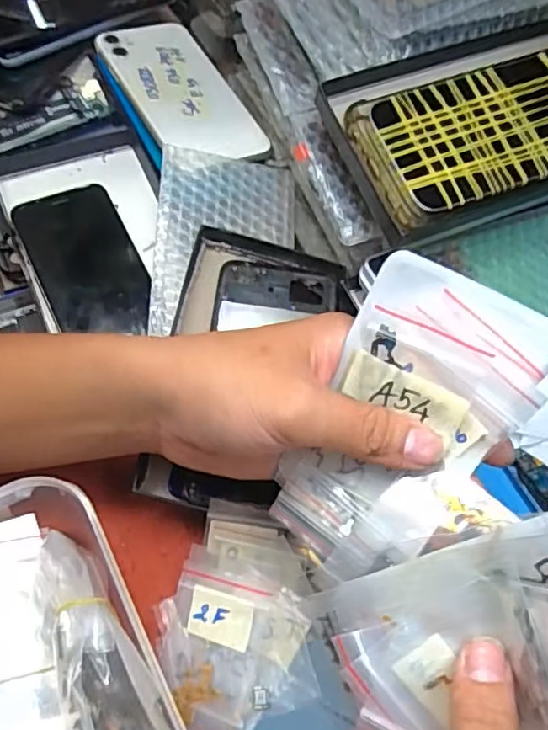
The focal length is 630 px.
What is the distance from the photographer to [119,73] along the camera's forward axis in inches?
17.40

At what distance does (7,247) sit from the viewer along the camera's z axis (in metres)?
0.416

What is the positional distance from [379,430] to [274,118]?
0.268 metres

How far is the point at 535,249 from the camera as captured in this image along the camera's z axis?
1.186ft

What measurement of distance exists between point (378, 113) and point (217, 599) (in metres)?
0.267

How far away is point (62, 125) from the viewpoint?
0.460 meters

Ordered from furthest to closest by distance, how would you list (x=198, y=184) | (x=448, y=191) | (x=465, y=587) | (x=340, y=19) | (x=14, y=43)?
1. (x=14, y=43)
2. (x=198, y=184)
3. (x=340, y=19)
4. (x=448, y=191)
5. (x=465, y=587)

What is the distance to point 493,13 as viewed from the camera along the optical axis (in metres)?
0.363

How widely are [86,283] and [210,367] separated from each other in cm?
17.5

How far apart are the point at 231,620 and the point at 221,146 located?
0.296 meters

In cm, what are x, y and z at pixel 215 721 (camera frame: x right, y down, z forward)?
(-2.8, 16.9, 29.0)

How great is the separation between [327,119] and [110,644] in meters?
0.285

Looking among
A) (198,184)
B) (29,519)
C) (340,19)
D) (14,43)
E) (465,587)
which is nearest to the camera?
(465,587)

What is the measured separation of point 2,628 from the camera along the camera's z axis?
26.7 cm

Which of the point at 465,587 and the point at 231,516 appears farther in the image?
the point at 231,516

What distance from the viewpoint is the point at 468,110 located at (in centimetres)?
34.2

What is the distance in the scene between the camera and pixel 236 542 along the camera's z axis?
31.9cm

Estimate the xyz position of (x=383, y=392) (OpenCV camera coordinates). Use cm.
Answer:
(4.6, 1.2, 26.7)

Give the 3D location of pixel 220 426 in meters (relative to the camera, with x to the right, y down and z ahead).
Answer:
(-0.022, 0.025, 0.253)

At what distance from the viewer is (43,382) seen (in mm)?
280

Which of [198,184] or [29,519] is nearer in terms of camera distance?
[29,519]

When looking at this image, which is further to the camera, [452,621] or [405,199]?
[405,199]

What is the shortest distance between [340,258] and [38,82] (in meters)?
0.266
